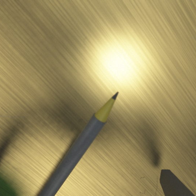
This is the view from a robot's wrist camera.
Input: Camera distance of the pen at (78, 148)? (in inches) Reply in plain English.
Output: It's about 4 inches away.
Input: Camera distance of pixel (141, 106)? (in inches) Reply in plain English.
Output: It's about 4 inches away.
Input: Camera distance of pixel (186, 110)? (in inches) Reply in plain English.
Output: It's about 4 inches away.
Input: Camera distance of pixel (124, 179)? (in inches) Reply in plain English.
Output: It's about 4 inches away.
